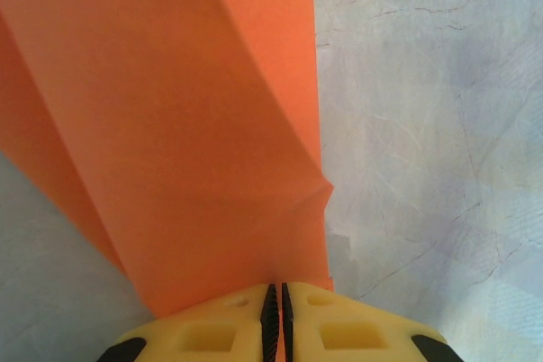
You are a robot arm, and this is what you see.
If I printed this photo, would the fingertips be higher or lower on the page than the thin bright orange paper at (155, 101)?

In the photo, the fingertips appear lower than the thin bright orange paper at (155, 101).

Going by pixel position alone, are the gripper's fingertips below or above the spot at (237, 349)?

In the picture, the gripper's fingertips are above the spot at (237, 349).

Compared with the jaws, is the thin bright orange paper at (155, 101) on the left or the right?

It's left for the thin bright orange paper at (155, 101).

